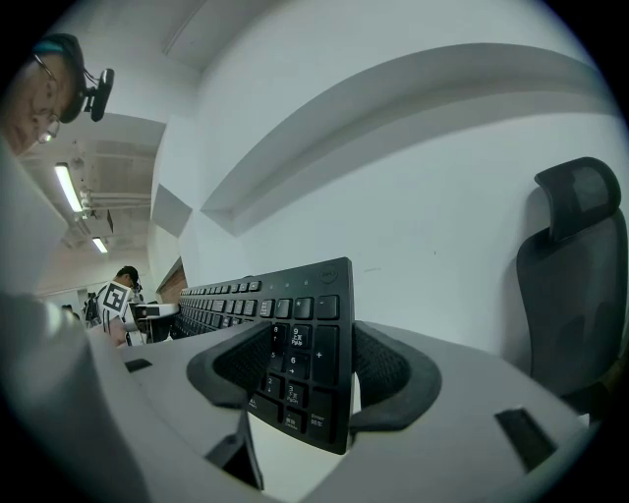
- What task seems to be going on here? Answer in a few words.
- Gripping and lifting a keyboard
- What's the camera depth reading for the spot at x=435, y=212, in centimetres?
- about 31.7 centimetres
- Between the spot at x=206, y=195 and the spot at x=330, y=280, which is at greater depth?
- the spot at x=206, y=195
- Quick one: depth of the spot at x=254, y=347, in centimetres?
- about 8.2 centimetres
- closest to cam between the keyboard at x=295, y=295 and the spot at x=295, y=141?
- the keyboard at x=295, y=295
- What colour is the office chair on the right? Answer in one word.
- Black
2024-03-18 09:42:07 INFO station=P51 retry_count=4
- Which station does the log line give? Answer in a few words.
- Station P51
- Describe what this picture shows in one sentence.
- A wide-angle view from a gripper shows its two dark fingers holding a keyboard over a pale table, with an office chair to the right and people to the left in a white room.
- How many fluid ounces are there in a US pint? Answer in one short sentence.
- There are 16 US fluid ounces in a US pint.
